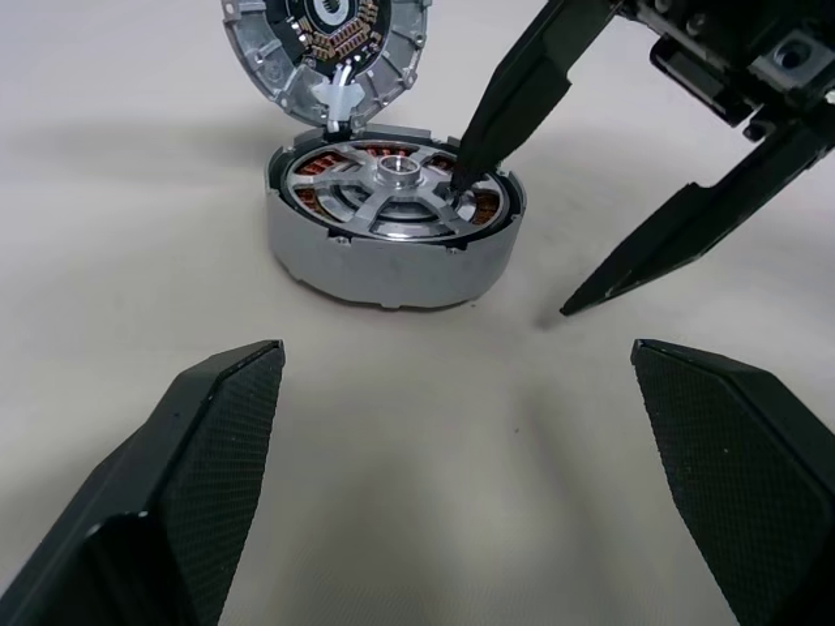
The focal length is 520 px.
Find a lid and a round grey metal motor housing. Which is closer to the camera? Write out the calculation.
Lid: at (334, 61), depth ≈ 21.0 cm
Round grey metal motor housing: at (367, 228), depth ≈ 16.5 cm
Compare the depths: 16.5 < 21.0
Closer to the camera: round grey metal motor housing
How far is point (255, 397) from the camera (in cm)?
8.7
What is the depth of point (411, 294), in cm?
16.7
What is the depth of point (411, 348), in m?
0.163
